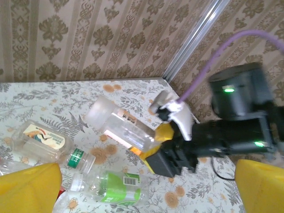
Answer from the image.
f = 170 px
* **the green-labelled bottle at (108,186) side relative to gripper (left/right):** left
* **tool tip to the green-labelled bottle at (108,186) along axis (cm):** 16.5
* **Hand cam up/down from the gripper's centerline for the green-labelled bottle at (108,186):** down
